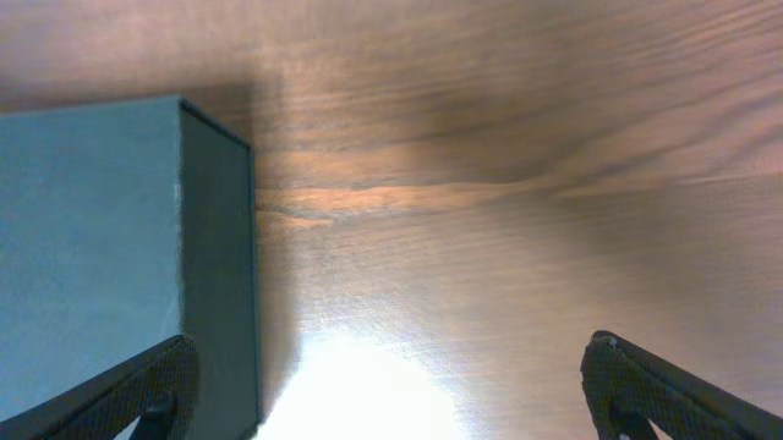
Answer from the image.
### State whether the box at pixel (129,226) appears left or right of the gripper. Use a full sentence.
Relative to the gripper, the box at pixel (129,226) is on the left.

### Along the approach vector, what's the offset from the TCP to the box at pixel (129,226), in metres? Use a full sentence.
In the pointing direction, the distance still to close between the jaws and the box at pixel (129,226) is 0.089 metres.

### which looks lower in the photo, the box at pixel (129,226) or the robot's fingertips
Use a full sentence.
The robot's fingertips are lower in the photo.

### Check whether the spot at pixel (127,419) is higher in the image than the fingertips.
No.

